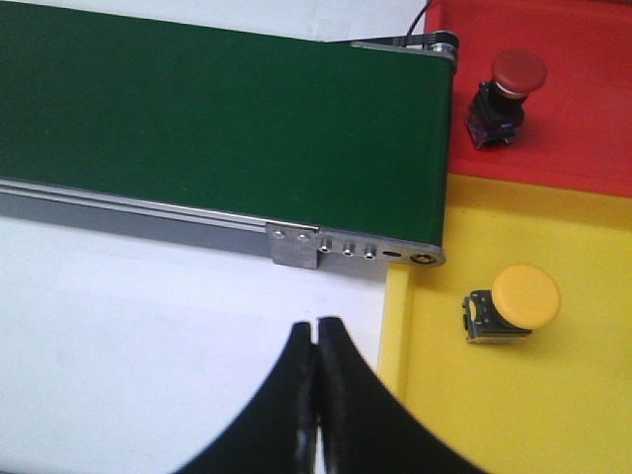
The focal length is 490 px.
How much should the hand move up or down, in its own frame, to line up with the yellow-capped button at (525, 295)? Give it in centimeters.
6.3 down
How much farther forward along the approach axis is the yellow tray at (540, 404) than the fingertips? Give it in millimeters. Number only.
166
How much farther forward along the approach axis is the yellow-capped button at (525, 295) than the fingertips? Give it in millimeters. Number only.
148
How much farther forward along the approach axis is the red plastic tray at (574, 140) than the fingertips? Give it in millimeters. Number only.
313
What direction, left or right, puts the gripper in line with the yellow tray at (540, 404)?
right
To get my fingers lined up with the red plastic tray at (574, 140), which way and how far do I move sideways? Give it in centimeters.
21.3 to the right
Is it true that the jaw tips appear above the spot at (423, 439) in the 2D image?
yes
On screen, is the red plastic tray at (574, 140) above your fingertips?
yes
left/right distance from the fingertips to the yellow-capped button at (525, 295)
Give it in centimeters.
11.6 to the right
